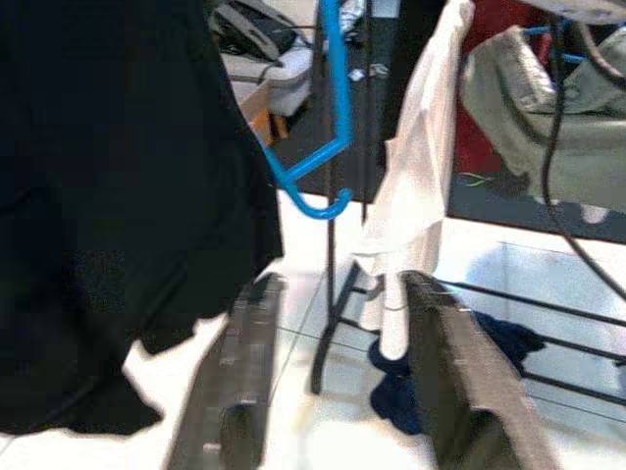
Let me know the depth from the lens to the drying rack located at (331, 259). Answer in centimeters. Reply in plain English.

The camera sees the drying rack located at (331, 259) at a depth of 89.6 centimeters.

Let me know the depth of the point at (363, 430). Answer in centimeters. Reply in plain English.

The camera sees the point at (363, 430) at a depth of 75.3 centimeters.

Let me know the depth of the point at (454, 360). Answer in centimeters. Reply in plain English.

The camera sees the point at (454, 360) at a depth of 7.2 centimeters.

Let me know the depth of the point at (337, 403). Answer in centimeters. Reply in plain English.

The camera sees the point at (337, 403) at a depth of 78.6 centimeters.

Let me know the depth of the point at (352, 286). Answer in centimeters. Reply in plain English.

The camera sees the point at (352, 286) at a depth of 88.4 centimeters.

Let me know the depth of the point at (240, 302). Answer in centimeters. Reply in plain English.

The camera sees the point at (240, 302) at a depth of 8.8 centimeters.

